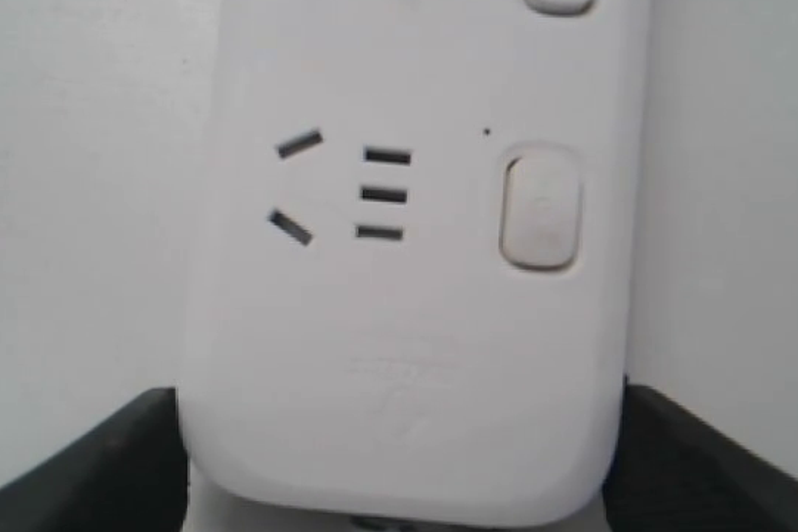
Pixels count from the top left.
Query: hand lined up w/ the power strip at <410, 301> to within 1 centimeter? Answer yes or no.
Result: no
